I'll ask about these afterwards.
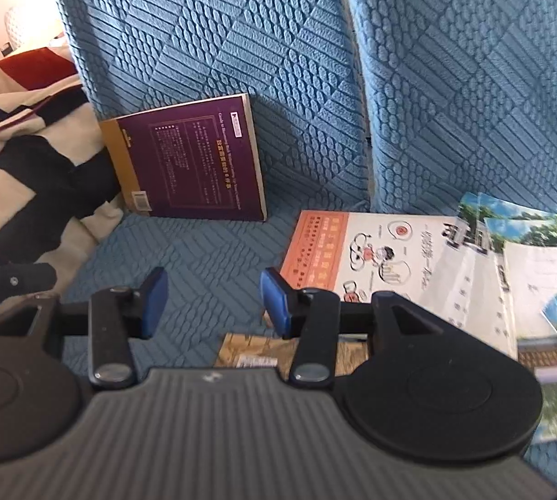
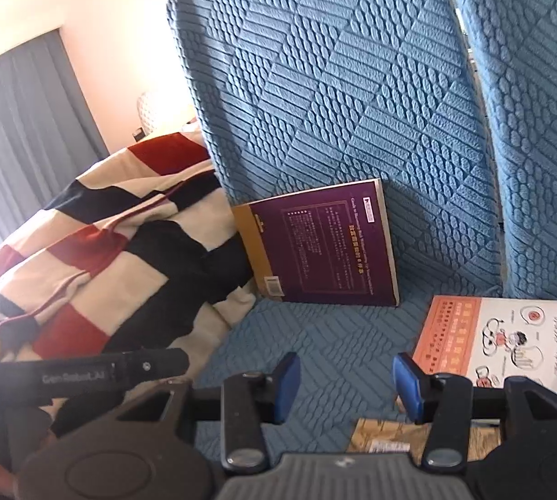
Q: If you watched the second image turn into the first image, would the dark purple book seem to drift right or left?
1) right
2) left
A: 2)
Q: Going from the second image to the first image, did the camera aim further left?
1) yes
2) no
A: 2)
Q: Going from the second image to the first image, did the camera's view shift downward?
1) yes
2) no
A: 1)
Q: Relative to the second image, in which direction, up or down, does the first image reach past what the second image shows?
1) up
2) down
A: 2)
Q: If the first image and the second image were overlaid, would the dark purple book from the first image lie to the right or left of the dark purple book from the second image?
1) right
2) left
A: 2)
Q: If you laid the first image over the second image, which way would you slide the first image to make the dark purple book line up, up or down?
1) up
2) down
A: 2)
